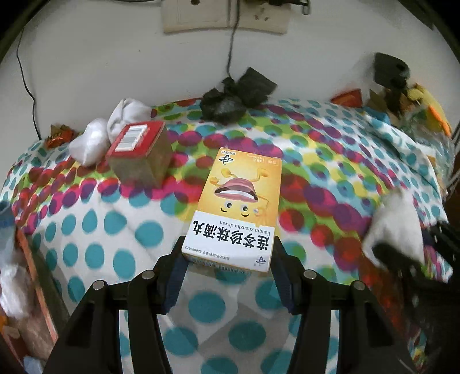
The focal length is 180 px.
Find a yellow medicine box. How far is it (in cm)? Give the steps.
Pixel: (239, 207)
Opposite edges: (198, 203), (277, 217)
Apparent span = √((277 - 198)² + (217 - 203)²) = 80 px
True span ≈ 4.9 cm
Distance from the camera = focal length × true span / apparent span = 180 × 4.9 / 80 = 11.0 cm
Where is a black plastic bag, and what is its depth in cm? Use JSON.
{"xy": [236, 98], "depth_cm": 19.1}
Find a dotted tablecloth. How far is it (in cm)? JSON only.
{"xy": [101, 230], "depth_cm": 12.5}
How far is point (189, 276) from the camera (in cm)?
11.4
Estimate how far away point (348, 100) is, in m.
0.267
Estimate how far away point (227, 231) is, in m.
0.098
